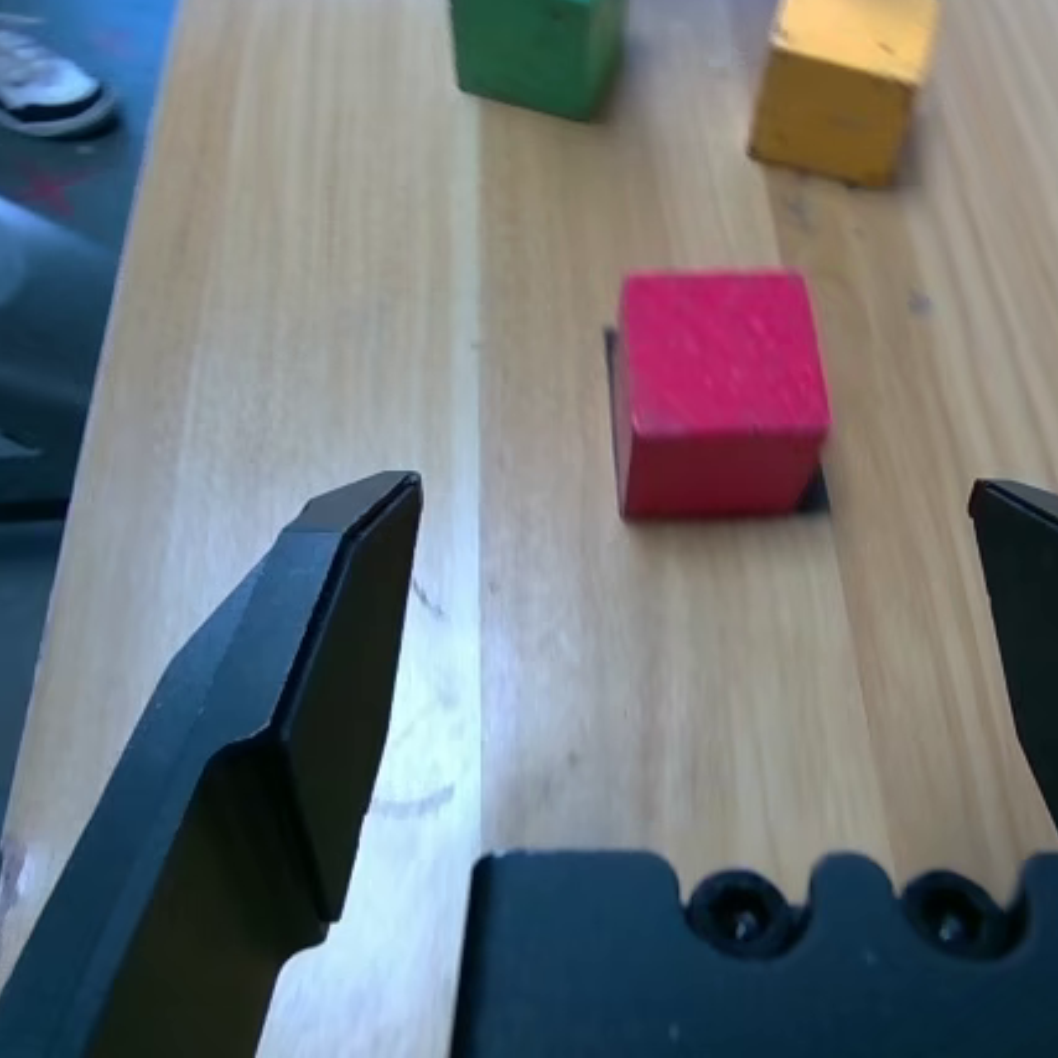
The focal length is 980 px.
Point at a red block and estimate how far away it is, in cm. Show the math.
Location: (719, 390)
Opposite edges: (721, 273), (721, 516)
Size in the image = 516 - 273 = 243 px
Physical size ≈ 5.3 cm
Distance = focal length * physical size / size in the image = 980 * 5.3 / 243 = 21.4 cm
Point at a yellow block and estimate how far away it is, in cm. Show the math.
Location: (853, 35)
Opposite edges: (768, 54), (915, 91)
Size in the image = sqrt((915 - 768)^2 + (91 - 54)^2) = 152 px
Physical size ≈ 3.9 cm
Distance = focal length * physical size / size in the image = 980 * 3.9 / 152 = 25.1 cm
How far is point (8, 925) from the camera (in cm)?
17.5
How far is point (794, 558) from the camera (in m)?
0.22
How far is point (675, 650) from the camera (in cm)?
21.0
